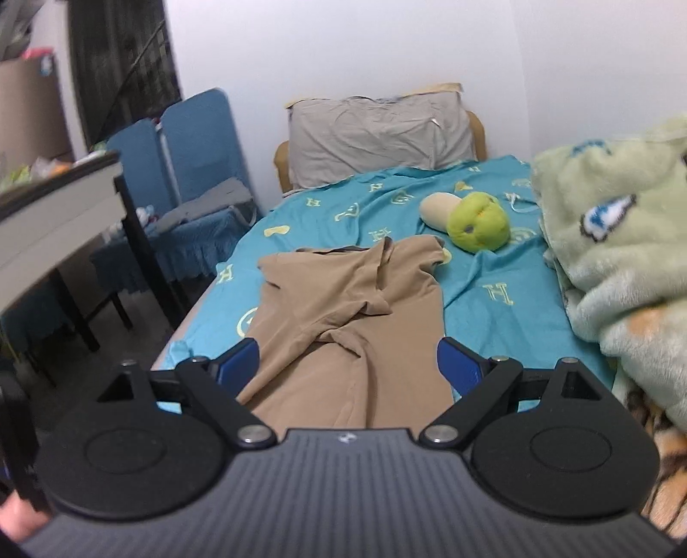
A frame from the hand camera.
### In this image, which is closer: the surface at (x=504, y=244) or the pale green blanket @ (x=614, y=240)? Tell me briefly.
The closer one is the pale green blanket @ (x=614, y=240).

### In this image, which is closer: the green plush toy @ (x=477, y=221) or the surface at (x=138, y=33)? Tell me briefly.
The closer one is the green plush toy @ (x=477, y=221).

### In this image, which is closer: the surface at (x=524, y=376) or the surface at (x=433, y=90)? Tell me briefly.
The closer one is the surface at (x=524, y=376).

